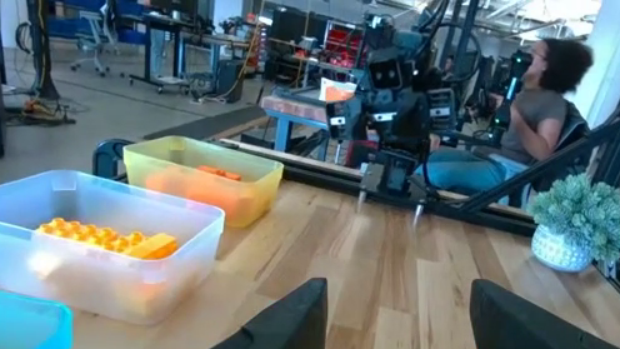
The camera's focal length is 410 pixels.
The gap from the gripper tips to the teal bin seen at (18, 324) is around 26.1cm.
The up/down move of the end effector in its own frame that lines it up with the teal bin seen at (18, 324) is 8.1cm down.
